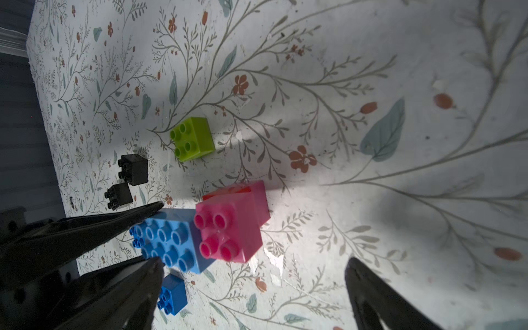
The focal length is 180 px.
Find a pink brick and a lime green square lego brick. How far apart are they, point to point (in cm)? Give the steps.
Pink brick: at (226, 218), depth ≈ 9.6 cm
Lime green square lego brick: at (191, 136), depth ≈ 16.6 cm
Gap across the image ≈ 6.4 cm
Depth gap = 16.6 - 9.6 = 7.0 cm
Distance = √(gap across the image² + depth gap²) = √(6.4² + 7.0²) = 9.5 cm
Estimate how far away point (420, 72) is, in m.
0.093
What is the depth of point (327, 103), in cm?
11.8
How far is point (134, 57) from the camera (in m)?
0.232
